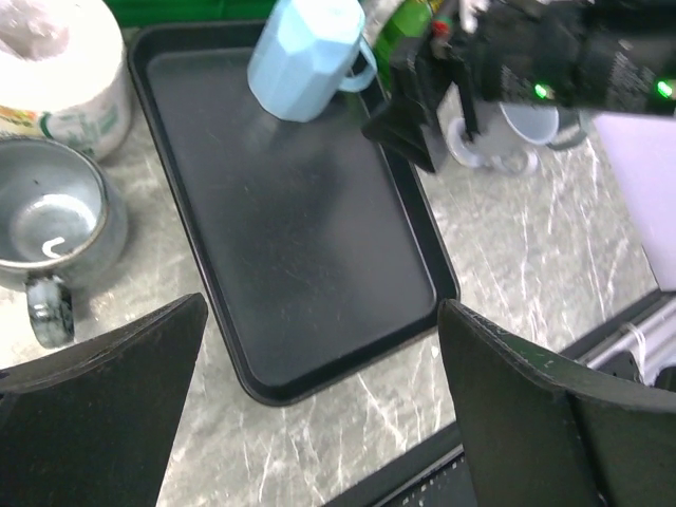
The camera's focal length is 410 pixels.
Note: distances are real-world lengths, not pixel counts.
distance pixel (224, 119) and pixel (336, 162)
approx. 116 mm
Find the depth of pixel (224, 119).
approx. 383 mm
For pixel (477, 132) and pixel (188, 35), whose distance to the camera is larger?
pixel (188, 35)
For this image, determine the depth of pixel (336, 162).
approx. 424 mm
